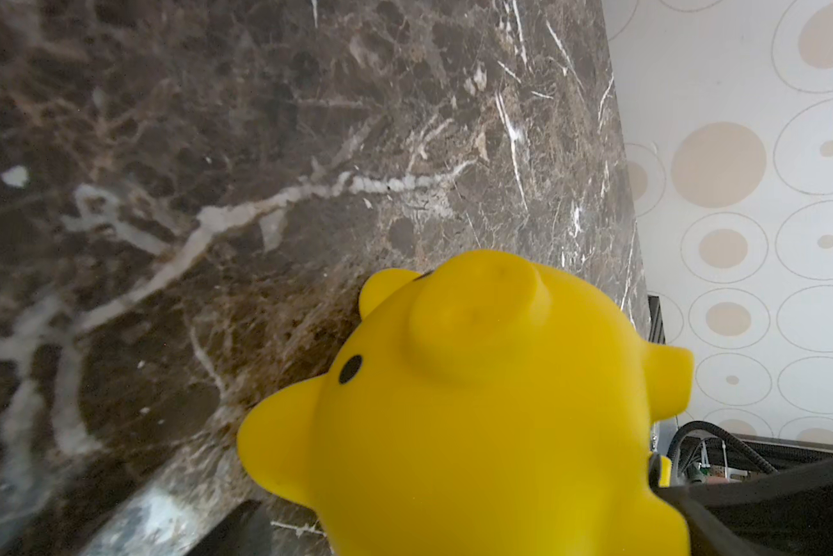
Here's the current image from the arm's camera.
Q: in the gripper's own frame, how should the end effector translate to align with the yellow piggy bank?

I'd say 0.1 cm to the left and 2.3 cm up.

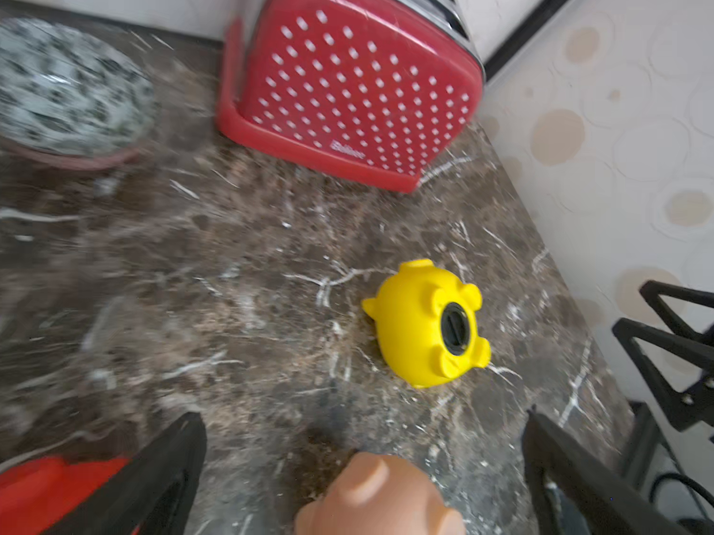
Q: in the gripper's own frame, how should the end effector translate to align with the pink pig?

I'd say 1.3 cm to the right and 14.8 cm down.

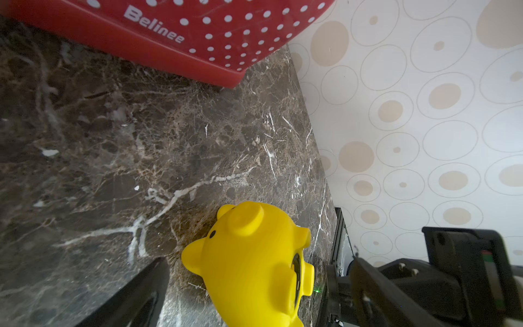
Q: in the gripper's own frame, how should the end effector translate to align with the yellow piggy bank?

I'd say 0.4 cm to the left and 3.9 cm down.

